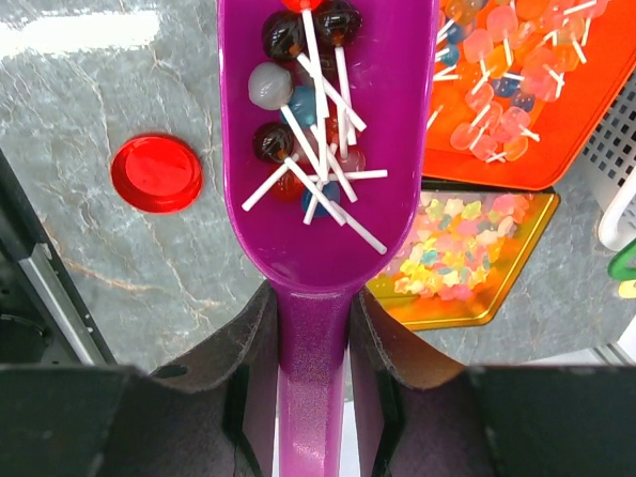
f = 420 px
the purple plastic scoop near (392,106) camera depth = 4 inches
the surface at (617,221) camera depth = 12 inches
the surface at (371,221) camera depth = 5 inches
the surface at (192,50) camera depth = 11 inches
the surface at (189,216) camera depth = 14 inches
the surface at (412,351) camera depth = 3 inches
